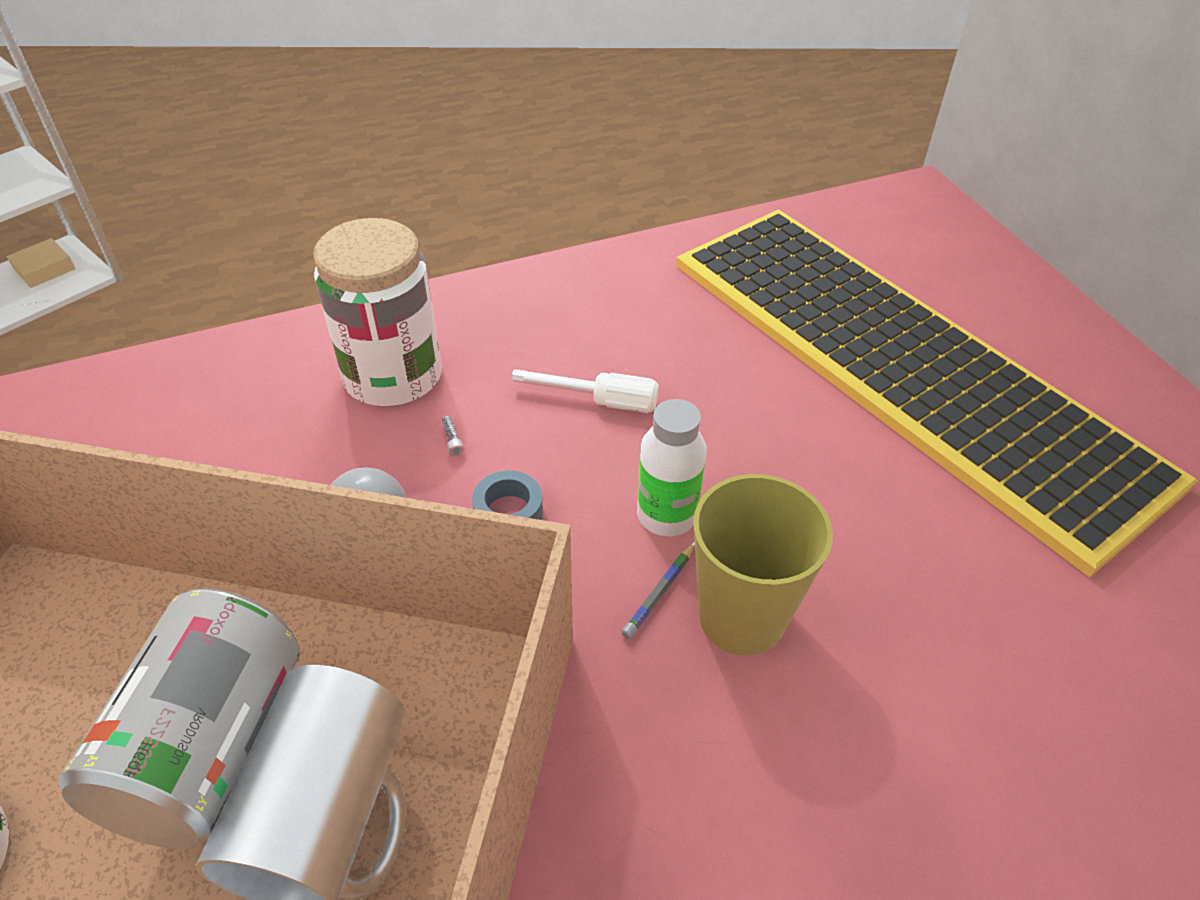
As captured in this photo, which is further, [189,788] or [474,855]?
[189,788]

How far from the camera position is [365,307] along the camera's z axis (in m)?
0.658

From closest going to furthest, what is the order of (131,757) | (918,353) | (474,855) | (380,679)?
(474,855) → (131,757) → (380,679) → (918,353)

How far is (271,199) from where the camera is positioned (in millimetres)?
2305

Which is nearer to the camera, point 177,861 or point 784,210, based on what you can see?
point 177,861

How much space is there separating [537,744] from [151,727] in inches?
7.66

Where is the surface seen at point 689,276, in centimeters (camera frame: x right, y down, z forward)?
(8.2, -16.0, 85.6)

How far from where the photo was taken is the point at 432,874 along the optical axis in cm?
49.7

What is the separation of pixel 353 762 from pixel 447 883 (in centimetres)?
9.6

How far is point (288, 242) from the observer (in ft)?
7.167

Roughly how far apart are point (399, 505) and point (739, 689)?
0.778 feet

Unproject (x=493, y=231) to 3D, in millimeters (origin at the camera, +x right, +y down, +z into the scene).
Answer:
(-254, -522, 2222)

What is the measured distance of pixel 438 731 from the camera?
1.811 feet

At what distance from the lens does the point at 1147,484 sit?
66.9 centimetres

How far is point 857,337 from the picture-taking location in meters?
0.779

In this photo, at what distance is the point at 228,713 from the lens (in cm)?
45.5

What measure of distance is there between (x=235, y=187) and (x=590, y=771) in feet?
7.177

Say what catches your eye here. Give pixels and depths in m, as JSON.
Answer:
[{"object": "screwdriver", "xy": [603, 389], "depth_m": 0.722}, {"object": "pencil", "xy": [657, 593], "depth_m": 0.614}]
